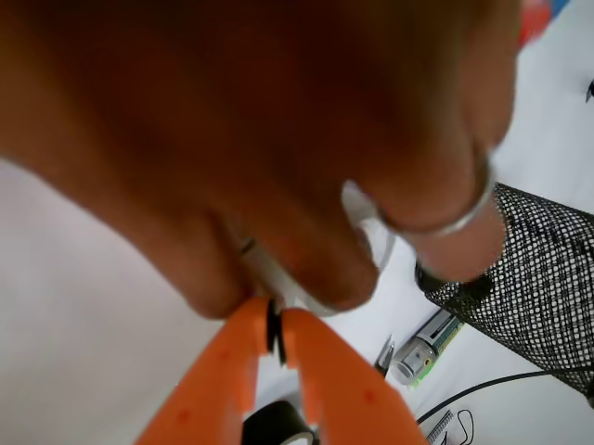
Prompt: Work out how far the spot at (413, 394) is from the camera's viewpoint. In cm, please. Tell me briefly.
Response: The camera sees the spot at (413, 394) at a depth of 36.0 centimeters.

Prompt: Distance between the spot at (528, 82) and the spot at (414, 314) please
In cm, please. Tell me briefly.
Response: The distance separating the spot at (528, 82) and the spot at (414, 314) is roughly 16.7 centimeters.

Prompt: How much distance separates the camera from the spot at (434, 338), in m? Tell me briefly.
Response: The estimated depth of the spot at (434, 338) from the camera is 0.247 meters.

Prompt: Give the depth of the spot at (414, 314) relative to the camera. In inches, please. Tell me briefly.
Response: The depth of the spot at (414, 314) is 9.4 inches.

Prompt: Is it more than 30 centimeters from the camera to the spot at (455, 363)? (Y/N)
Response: Y.

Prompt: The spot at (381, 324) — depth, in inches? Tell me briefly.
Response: The spot at (381, 324) has a depth from the camera of 8.1 inches.

